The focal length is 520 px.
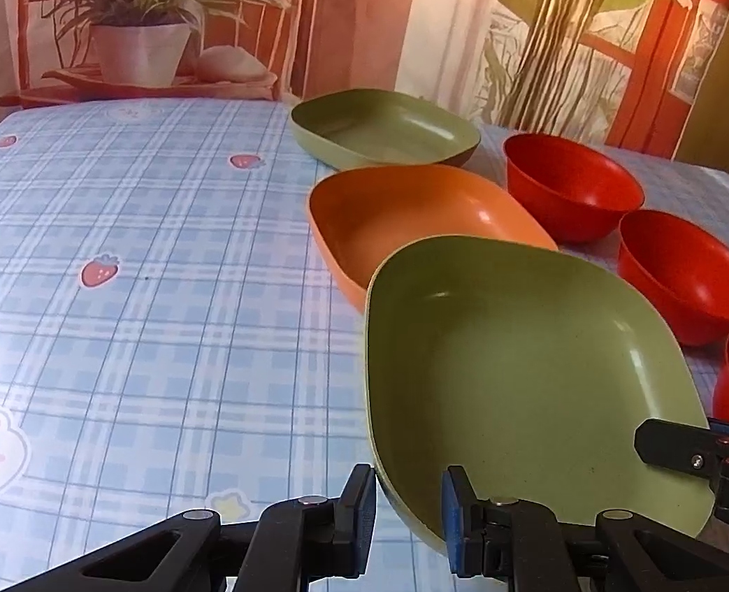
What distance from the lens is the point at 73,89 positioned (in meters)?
0.606

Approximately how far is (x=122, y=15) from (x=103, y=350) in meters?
0.499

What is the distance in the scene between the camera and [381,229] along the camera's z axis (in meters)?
0.349

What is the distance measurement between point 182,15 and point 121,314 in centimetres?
45.2

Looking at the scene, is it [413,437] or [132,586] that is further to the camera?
[413,437]

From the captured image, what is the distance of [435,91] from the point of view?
0.621 m

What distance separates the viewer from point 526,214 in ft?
1.107

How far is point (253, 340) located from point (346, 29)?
0.459 m

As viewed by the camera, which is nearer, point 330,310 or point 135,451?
point 135,451

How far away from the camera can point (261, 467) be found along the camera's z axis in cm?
21.6

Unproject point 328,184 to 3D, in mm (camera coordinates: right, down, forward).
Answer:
(-24, -73, 334)

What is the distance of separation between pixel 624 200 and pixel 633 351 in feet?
0.705

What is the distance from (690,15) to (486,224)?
0.464 metres

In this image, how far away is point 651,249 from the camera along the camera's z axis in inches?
13.59

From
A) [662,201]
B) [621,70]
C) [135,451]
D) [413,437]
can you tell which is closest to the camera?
[413,437]

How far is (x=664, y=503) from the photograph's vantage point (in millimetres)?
164

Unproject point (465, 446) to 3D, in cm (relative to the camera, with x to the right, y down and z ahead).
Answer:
(3.5, 5.3, 17.6)

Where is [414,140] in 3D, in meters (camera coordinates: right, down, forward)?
(0.044, -0.143, 0.466)

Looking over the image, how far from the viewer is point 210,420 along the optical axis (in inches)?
9.07

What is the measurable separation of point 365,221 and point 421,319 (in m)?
0.157

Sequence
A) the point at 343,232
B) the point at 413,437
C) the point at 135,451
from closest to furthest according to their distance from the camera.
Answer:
the point at 413,437 → the point at 135,451 → the point at 343,232

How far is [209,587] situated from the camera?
0.078m

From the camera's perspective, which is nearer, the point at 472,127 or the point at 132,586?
the point at 132,586
